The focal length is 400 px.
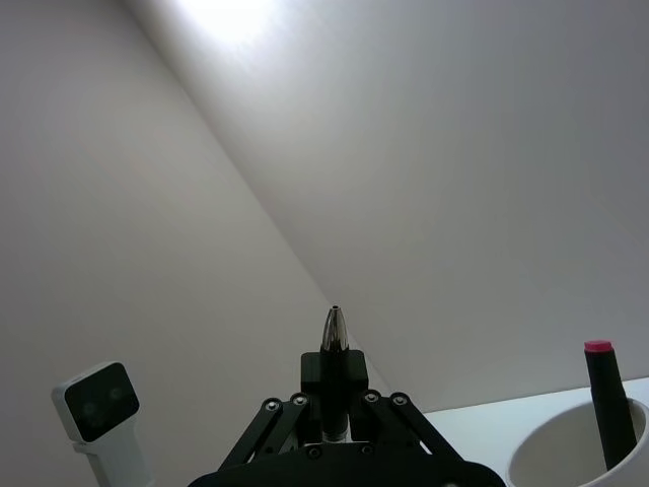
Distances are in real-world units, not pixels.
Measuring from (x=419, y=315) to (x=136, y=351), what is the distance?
57.1 centimetres

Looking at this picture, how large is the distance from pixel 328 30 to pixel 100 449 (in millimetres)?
633

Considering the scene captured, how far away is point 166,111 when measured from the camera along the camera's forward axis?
104.1cm

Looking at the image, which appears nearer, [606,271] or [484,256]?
[606,271]

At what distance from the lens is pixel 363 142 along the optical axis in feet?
2.270

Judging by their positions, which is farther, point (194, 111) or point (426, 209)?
point (194, 111)

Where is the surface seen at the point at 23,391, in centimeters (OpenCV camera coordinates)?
(-51.2, 25.3, 68.0)

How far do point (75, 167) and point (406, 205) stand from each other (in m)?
0.718

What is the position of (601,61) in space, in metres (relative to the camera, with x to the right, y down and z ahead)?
(0.270, -0.176, 0.381)

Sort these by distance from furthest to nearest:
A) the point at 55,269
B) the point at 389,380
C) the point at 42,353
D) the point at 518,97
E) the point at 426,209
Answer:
the point at 389,380
the point at 55,269
the point at 42,353
the point at 426,209
the point at 518,97

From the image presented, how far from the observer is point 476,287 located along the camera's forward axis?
63.4 cm

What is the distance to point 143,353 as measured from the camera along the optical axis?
80.7cm

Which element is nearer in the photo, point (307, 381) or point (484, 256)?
point (307, 381)

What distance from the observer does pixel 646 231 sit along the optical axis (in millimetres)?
415

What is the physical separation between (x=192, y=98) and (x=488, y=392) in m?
1.024

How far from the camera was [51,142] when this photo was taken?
0.860 meters

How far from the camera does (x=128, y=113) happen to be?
0.984 meters

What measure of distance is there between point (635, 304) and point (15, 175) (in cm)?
105.9

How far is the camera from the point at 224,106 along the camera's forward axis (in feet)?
3.422

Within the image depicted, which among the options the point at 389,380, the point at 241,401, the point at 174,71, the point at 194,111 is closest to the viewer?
the point at 241,401

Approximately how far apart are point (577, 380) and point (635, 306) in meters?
0.158

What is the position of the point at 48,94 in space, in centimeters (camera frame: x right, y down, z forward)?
(-61.9, -33.7, 89.4)

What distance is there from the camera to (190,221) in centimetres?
96.3
